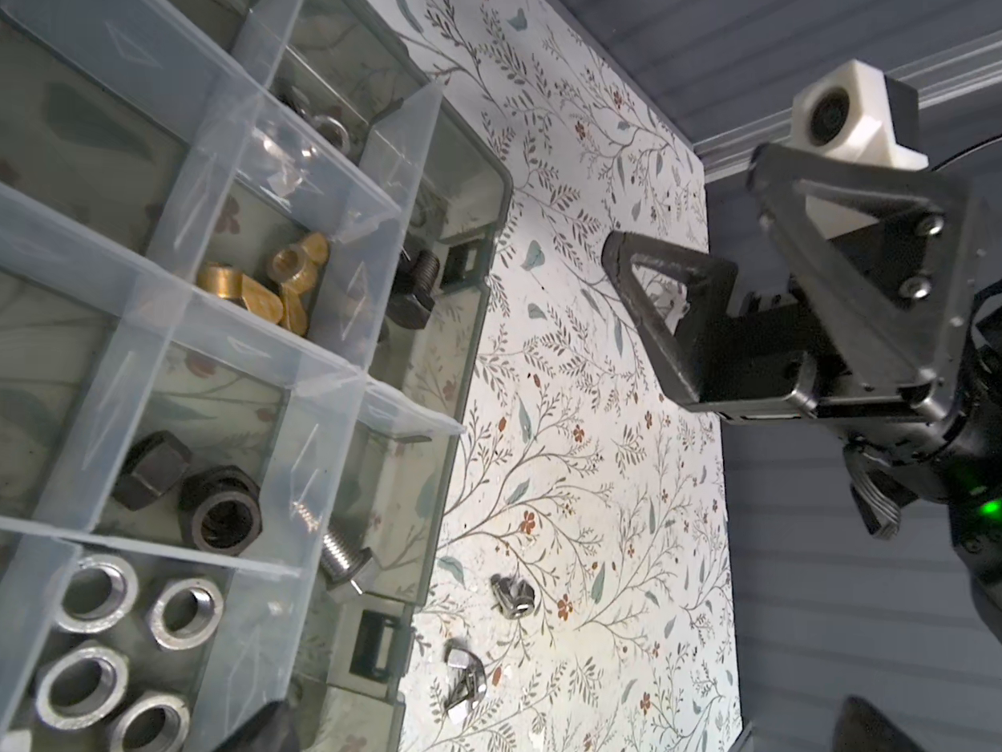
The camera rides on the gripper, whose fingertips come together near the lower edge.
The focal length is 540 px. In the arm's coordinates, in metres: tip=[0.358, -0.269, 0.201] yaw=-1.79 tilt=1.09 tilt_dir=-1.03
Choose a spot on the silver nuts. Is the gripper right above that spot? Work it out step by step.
Silver nuts: at (82, 681)
Going straight down, the gripper lands at: (165, 636)
Gap right in the image: about -0.019 m
Gap up in the image: about -0.011 m
Image right, in the arm's axes = (cos(yaw), sin(yaw)) = (cos(-1.79), sin(-1.79)) = (-0.217, -0.976)
Image up, in the arm's axes = (-sin(yaw), cos(yaw)) = (0.976, -0.217)
Move = gap right * image right + gap up * image up = -0.019 * (-0.217, -0.976) + (-0.011) * (0.976, -0.217) = (-0.007, 0.021) m
Target = tip + move = (0.358, -0.269) + (-0.007, 0.021) = (0.351, -0.248) m
Length of the move = sqrt((-0.007)^2 + 0.021^2) = 0.022 m
Lined up (within 0.02 m)? 0.022 >= 0.02, so no
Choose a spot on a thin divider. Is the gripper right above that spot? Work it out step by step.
Thin divider: at (44, 233)
Going straight down, the gripper lands at: (165, 636)
Gap right in the image: about -0.054 m
Gap up in the image: about 0.109 m
Image right, in the arm's axes = (cos(yaw), sin(yaw)) = (cos(-1.79), sin(-1.79)) = (-0.217, -0.976)
Image up, in the arm's axes = (-sin(yaw), cos(yaw)) = (0.976, -0.217)
Move = gap right * image right + gap up * image up = -0.054 * (-0.217, -0.976) + 0.109 * (0.976, -0.217) = (0.118, 0.029) m
Target = tip + move = (0.358, -0.269) + (0.118, 0.029) = (0.476, -0.240) m
Length of the move = sqrt(0.118^2 + 0.029^2) = 0.122 m
Lined up (within 0.02 m)? 0.122 >= 0.02, so no
